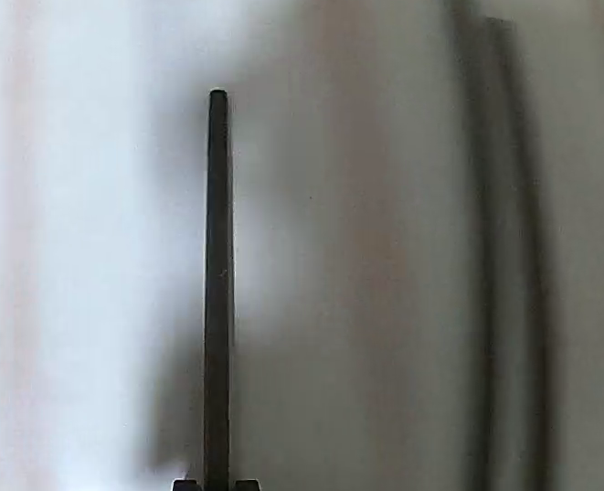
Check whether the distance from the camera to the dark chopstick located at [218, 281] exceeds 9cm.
yes
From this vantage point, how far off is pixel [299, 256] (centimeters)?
11.7cm, roughly.
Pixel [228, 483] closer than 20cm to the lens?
yes
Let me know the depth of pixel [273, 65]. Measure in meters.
Roughly 0.124m.
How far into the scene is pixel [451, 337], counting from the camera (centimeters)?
Around 11.6cm.
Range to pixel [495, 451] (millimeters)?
Looks like 112mm.
